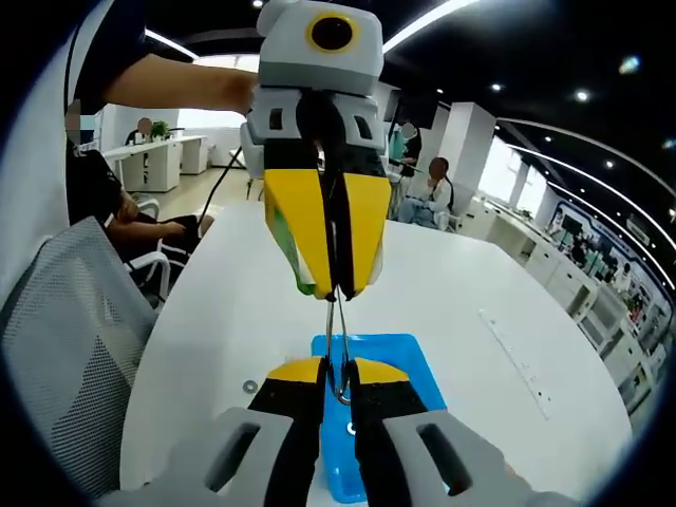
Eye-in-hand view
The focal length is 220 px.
Operator: Can you tell how far the washer at (249, 388) is from the camera? Use a full sentence.
Robot: By my estimate, the washer at (249, 388) is 191mm from the camera.
Operator: Can you tell how far the spot at (306, 185) is from the camera? Use a full sentence.
Robot: By my estimate, the spot at (306, 185) is 84mm from the camera.
Operator: Can you tell how far the spot at (511, 174) is from the camera? Use a full sentence.
Robot: By my estimate, the spot at (511, 174) is 4016mm from the camera.
Operator: Can you tell how far the spot at (221, 164) is from the camera? Use a full sentence.
Robot: By my estimate, the spot at (221, 164) is 3656mm from the camera.
Operator: Can you tell how far the spot at (262, 348) is from the camera? Use a full sentence.
Robot: By my estimate, the spot at (262, 348) is 240mm from the camera.
